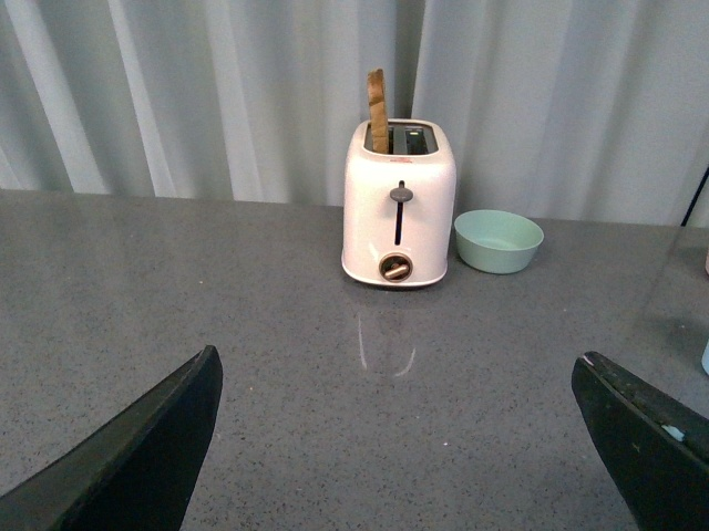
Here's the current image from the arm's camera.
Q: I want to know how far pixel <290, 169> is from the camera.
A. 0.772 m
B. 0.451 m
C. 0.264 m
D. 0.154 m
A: A
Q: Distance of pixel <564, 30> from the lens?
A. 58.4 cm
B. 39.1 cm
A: A
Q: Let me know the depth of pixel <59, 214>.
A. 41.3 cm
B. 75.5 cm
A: B
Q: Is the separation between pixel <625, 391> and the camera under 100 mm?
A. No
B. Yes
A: B
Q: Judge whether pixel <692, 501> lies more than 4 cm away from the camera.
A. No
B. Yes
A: B
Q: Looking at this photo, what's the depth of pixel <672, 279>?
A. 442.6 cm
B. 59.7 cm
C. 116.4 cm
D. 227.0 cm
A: B
